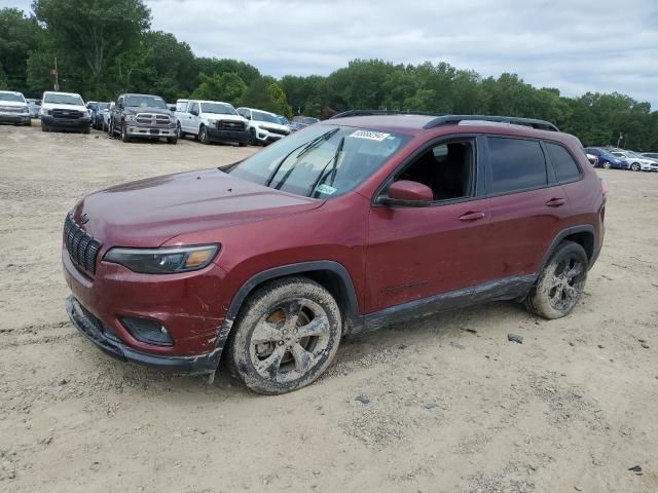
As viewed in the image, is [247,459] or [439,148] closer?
[247,459]

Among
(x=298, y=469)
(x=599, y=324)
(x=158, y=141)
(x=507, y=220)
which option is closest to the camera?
(x=298, y=469)

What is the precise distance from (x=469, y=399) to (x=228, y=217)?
1921mm

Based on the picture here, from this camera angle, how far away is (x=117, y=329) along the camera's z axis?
3039 millimetres

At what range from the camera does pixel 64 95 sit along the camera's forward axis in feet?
78.3

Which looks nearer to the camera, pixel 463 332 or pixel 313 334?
pixel 313 334

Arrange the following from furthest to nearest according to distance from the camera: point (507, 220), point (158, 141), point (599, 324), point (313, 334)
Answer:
point (158, 141) > point (599, 324) > point (507, 220) > point (313, 334)

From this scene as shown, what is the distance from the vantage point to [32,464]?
270cm

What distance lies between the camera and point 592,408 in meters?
3.58

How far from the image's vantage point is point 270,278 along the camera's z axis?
3.23 m

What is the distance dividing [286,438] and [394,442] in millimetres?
599

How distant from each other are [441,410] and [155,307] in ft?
5.98

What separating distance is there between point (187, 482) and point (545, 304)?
3520 millimetres

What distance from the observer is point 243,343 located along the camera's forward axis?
322cm

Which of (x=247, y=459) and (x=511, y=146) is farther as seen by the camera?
(x=511, y=146)

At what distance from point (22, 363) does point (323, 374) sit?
6.47ft

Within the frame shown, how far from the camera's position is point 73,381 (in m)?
3.45

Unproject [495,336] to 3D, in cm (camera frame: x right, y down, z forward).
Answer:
(138, 75, 461)

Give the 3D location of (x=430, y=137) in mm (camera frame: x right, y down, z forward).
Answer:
(713, -771, 3902)

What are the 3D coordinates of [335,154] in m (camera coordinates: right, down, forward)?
(0.05, -0.67, 4.00)

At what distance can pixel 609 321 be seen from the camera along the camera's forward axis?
16.8 ft

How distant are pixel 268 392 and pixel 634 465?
2.09 metres

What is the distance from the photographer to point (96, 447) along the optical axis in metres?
2.87
